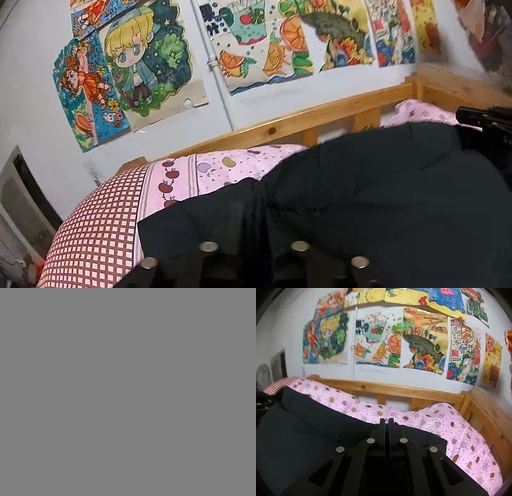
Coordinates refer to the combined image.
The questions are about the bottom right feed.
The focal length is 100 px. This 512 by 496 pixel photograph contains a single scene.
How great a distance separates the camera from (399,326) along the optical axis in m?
0.416

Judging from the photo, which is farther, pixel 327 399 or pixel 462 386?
pixel 462 386

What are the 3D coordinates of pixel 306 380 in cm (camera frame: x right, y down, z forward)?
(-31.9, -6.3, 30.5)

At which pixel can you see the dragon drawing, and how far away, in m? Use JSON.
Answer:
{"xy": [462, 353], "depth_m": 0.399}

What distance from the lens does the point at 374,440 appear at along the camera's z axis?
0.075 meters

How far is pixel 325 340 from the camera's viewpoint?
1.645 ft

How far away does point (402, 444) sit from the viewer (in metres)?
0.069

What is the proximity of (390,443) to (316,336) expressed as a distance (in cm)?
81.4

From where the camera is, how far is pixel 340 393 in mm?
345

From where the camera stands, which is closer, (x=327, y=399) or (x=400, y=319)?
(x=327, y=399)

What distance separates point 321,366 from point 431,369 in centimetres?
73.7

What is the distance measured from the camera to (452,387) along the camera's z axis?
19.44 inches

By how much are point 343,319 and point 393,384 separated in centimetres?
51.6

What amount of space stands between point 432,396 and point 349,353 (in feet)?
1.734

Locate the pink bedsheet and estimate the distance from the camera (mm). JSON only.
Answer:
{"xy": [440, 421], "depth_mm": 254}

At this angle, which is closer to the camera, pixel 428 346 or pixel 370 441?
pixel 370 441

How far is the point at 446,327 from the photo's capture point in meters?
0.361

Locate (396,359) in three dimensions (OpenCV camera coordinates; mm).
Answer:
(60, -195, 500)

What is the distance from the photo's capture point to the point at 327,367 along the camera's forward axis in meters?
0.586
